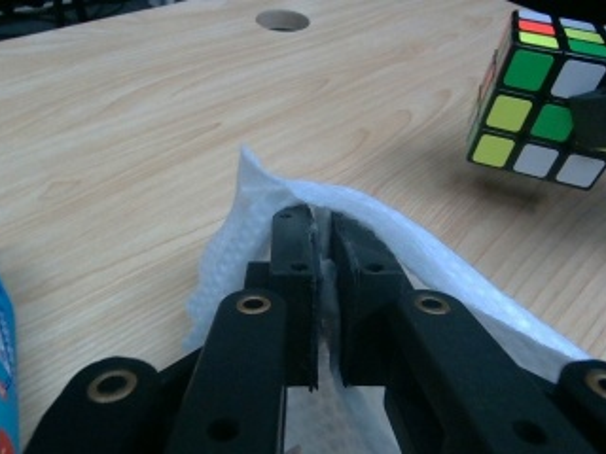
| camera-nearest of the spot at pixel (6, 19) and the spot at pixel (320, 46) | The spot at pixel (320, 46) |
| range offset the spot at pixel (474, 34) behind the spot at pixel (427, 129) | 0.11 metres |
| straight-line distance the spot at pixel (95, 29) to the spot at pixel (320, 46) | 0.19 metres |
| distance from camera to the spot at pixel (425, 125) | 0.28 metres |
